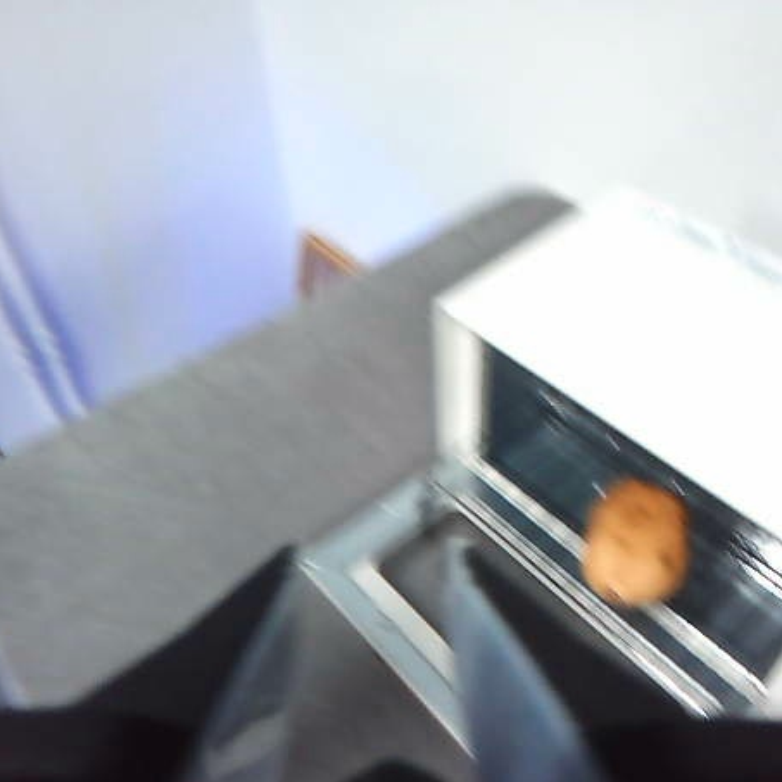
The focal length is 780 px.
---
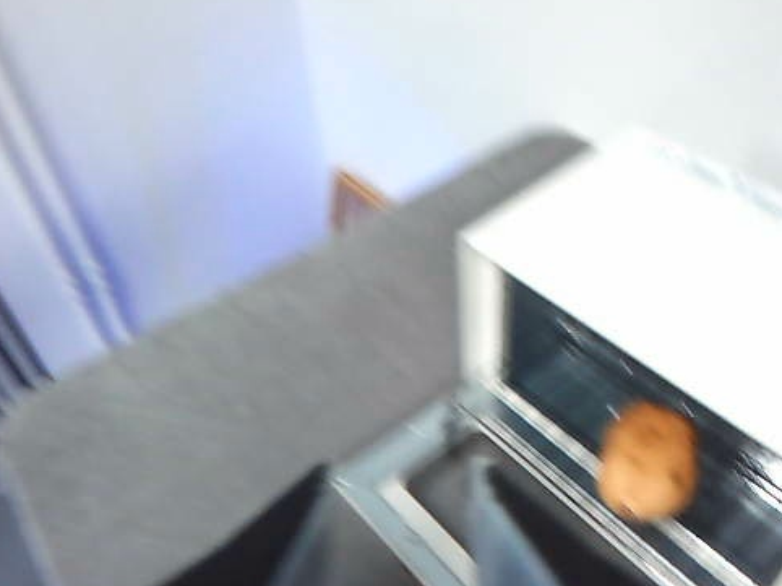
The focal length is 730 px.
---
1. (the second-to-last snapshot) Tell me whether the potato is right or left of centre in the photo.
right
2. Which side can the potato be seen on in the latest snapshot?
right
